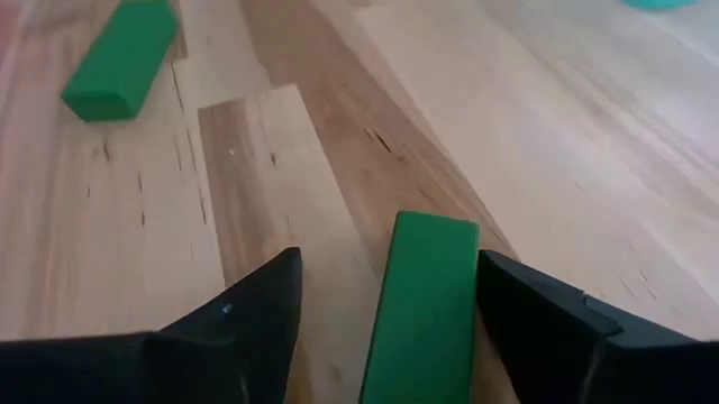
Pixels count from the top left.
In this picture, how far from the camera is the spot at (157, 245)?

10.8 cm

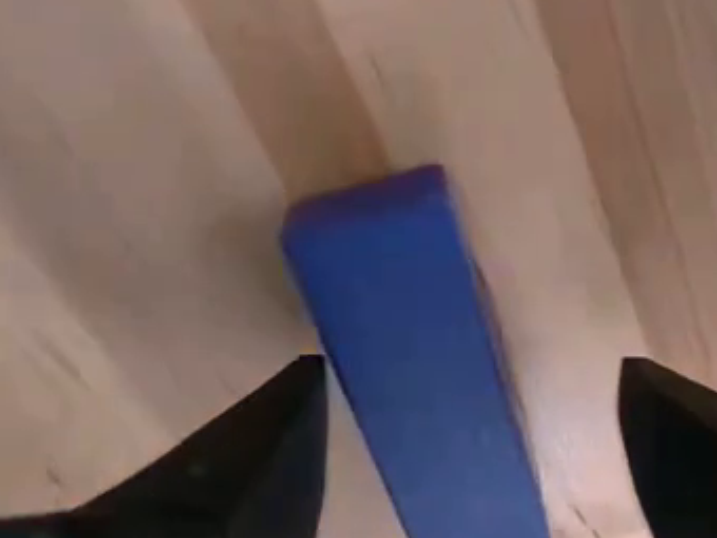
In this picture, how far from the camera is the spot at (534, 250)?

10.8 cm

